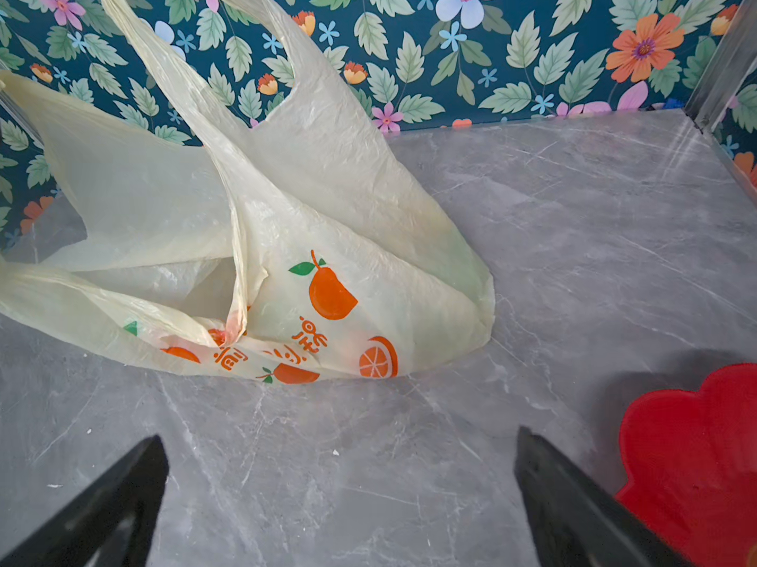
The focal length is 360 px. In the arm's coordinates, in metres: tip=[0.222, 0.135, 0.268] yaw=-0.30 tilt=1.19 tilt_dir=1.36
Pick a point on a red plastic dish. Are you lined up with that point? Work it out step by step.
Red plastic dish: at (721, 449)
Spot straight below the gripper: (408, 537)
Gap right in the image ≈ 0.245 m
Gap up in the image ≈ 0.042 m
Image right, in the arm's axes = (cos(yaw), sin(yaw)) = (cos(-0.30), sin(-0.30)) = (0.955, -0.296)
Image up, in the arm's axes = (-sin(yaw), cos(yaw)) = (0.296, 0.955)
Move = gap right × image right + gap up × image up = 0.245 × (0.955, -0.296) + 0.042 × (0.296, 0.955) = (0.246, -0.032) m
New position = tip + move = (0.222, 0.135) + (0.246, -0.032) = (0.468, 0.103) m
Length of the move = √(0.246² + (-0.032)²) = 0.248 m
Lined up (within 0.02 m)? 0.248 ≥ 0.02, so no
